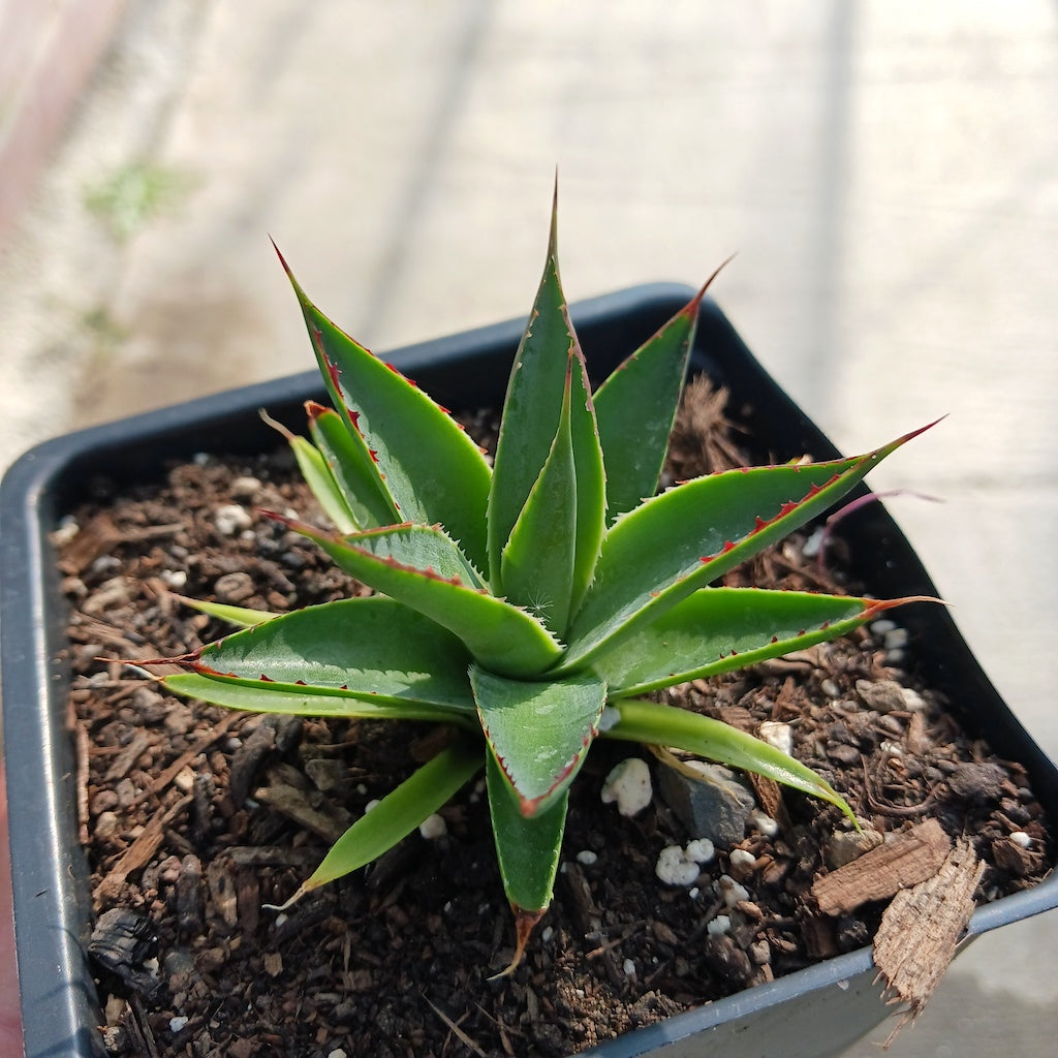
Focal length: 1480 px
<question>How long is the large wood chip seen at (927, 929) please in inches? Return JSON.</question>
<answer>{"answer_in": 0.8}</answer>
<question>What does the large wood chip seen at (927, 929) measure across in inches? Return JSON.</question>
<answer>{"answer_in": 0.3}</answer>
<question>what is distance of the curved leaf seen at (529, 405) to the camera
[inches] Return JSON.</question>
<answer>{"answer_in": 5.4}</answer>
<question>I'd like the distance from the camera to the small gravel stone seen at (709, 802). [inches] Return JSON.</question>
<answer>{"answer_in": 5.7}</answer>
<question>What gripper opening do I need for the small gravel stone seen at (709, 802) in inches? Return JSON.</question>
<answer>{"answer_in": 0.3}</answer>
